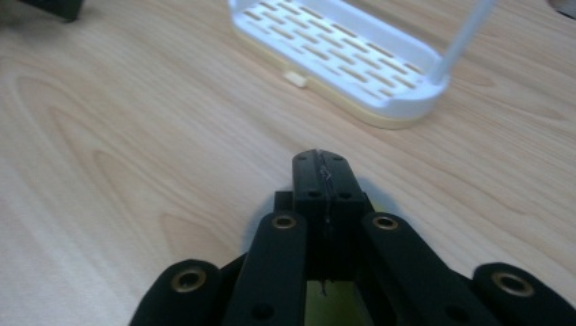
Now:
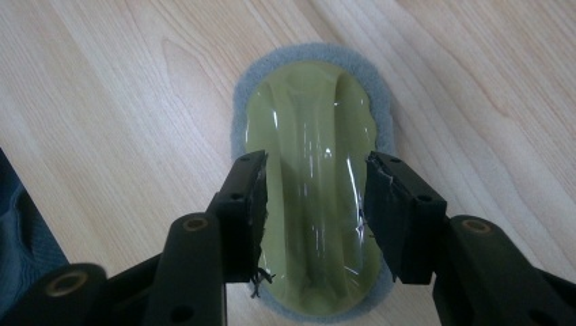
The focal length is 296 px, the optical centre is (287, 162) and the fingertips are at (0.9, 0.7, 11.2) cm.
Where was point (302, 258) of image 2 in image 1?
out of view
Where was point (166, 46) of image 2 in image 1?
[166, 222]
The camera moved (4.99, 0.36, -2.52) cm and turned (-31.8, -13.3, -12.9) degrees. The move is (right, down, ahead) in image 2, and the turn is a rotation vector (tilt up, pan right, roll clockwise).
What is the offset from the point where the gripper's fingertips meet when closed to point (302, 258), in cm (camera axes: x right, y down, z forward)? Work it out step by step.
Match in image 1: out of view, so can't triangulate
Depth by eye ≈ 12.3 cm
Right of the camera = (x - centre x) · depth / focal length = (302 - 287) · 12.3 / 296 = 0.6 cm
Down from the camera = (y - centre y) · depth / focal length = (258 - 162) · 12.3 / 296 = 4.0 cm
Offset = (right, down, depth) - fingertips = (0.6, 4.0, 12.3) - (0.9, 0.7, 11.2) = (-0.3, 3.3, 1.1) cm
If I closed now, would that point be between the fingertips? no
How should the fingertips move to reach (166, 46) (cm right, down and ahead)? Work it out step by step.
Match in image 1: (166, 222)
Lens distortion: small
Corrected for the turn = (166, 222) rotated by (31.8, 13.3, 12.9) degrees = (245, 33)
Parallax in x = 245 - 166 = 79 px
Pixels from centre = 245 - 287 = -42 px
Depth = (focal length · move right - pixels from centre · move ahead) / parallax = (296 · 4.99 - (-42) · (-2.52)) / 79 = (1477.04 - 105.84) / 79 = 1371.2 / 79 = 17.4 cm
Right of the camera = (x - centre x) · depth / focal length = (166 - 287) · 17.4 / 296 = -7.1 cm
Down from the camera = (y - centre y) · depth / focal length = (46 - 162) · 17.4 / 296 = -6.8 cm
Offset = (right, down, depth) - fingertips = (-7.1, -6.8, 17.4) - (0.9, 0.7, 11.2) = (-8.0, -7.5, 6.2) cm
If I closed now, would that point be between the fingertips? no
